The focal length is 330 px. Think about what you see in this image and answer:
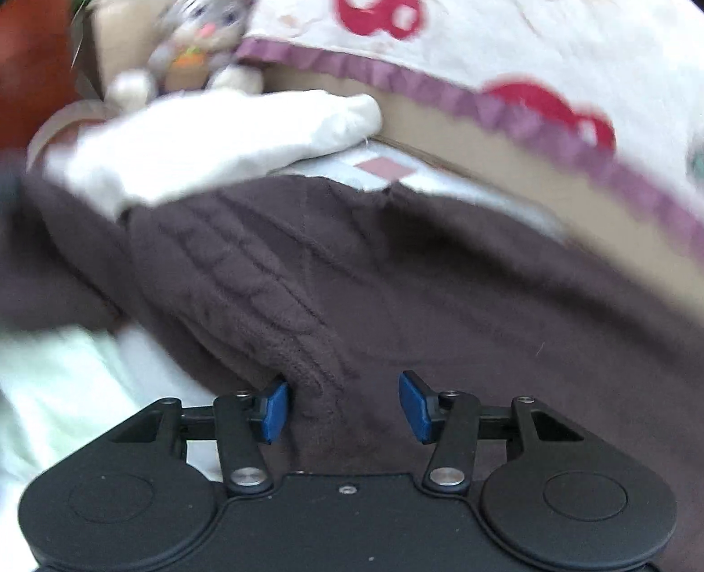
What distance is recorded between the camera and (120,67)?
0.510 meters

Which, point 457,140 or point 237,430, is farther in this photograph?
point 457,140

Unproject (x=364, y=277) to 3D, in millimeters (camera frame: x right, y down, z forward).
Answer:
(10, -7, 271)

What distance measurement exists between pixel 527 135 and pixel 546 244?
0.186m

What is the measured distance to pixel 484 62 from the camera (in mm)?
353

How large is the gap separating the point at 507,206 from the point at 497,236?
0.186 meters

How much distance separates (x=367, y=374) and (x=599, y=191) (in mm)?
389

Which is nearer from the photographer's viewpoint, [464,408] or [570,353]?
[464,408]

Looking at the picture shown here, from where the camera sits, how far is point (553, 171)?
1.243 ft

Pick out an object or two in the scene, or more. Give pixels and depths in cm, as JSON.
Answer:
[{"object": "sweater", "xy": [398, 279], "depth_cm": 27.5}]

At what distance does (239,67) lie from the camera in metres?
0.538

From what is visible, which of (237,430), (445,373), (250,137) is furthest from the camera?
(250,137)

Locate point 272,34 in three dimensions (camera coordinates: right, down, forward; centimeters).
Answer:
(-14.2, -46.6, 47.7)

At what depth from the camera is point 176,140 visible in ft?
1.077

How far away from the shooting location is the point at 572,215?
15.26 inches

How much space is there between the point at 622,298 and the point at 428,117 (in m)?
0.372

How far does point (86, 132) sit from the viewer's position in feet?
1.263

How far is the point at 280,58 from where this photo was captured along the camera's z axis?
1.649 feet
